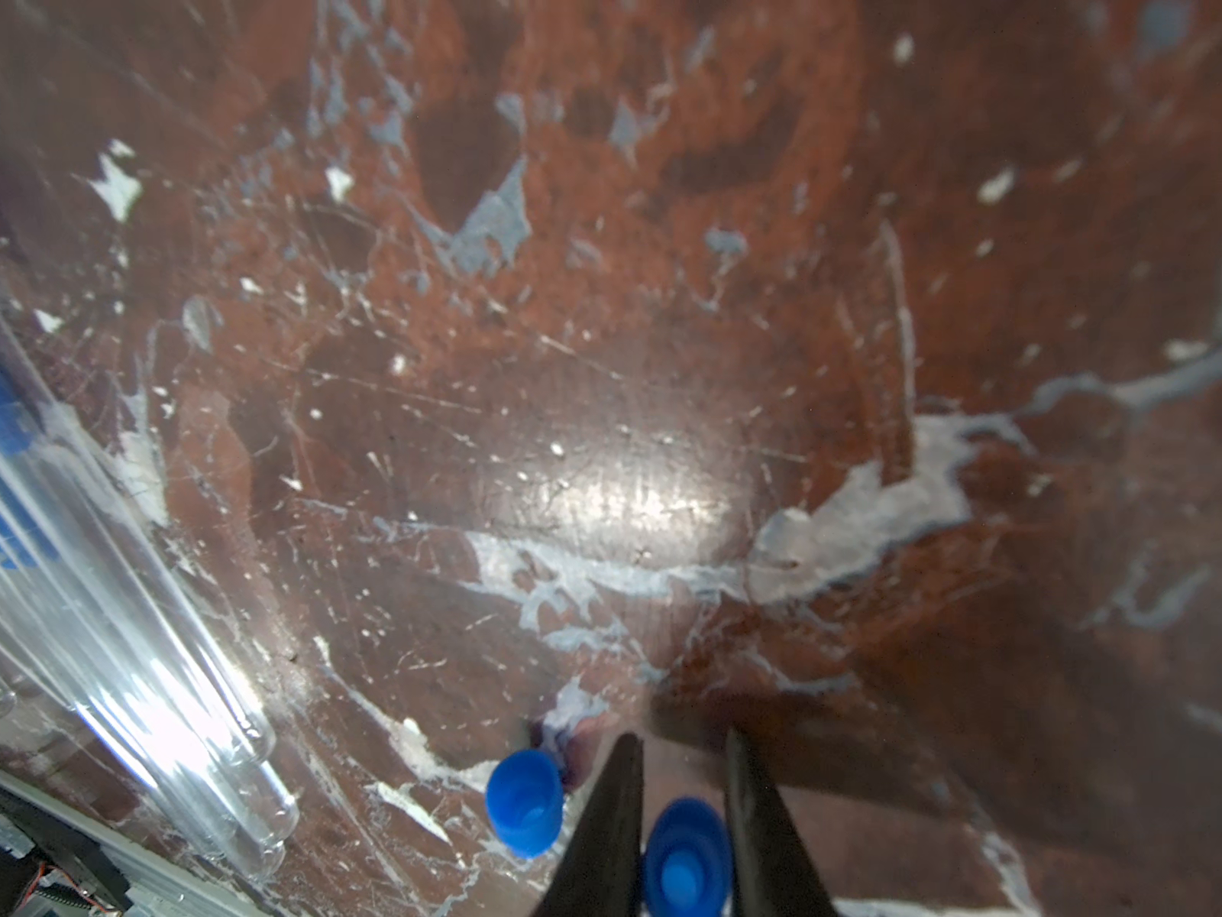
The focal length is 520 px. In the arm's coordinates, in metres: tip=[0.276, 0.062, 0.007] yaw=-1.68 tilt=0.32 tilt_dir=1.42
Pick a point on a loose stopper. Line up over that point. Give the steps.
Loose stopper: at (522, 801)
Spot straight below the gripper: (689, 736)
Offset right in the image ~ -0.034 m
Offset up in the image ~ -0.020 m
Image right, in the arm's axes = (cos(yaw), sin(yaw)) = (cos(-1.68), sin(-1.68)) = (-0.109, -0.994)
Image up, in the arm's axes = (-sin(yaw), cos(yaw)) = (0.994, -0.109)
Move = offset right * image right + offset up * image up = -0.034 * (-0.109, -0.994) + (-0.020) * (0.994, -0.109) = (-0.016, 0.036) m
Goal = tip + move = (0.276, 0.062) + (-0.016, 0.036) = (0.260, 0.098) m
Length of the move = sqrt((-0.016)**2 + 0.036**2) = 0.039 m
Lined up already (within 0.02 m)? 0.039 >= 0.02, so no
